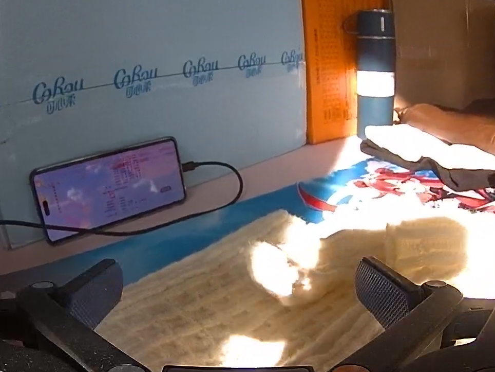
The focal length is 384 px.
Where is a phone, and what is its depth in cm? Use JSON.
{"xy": [110, 188], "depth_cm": 35.6}
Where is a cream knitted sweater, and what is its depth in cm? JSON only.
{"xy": [239, 309], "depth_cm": 20.1}
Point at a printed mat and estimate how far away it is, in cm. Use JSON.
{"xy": [367, 186], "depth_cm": 41.6}
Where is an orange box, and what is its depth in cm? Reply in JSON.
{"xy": [331, 57], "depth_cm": 58.8}
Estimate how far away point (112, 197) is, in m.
0.36
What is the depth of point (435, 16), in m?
0.62
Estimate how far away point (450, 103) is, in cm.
66.9
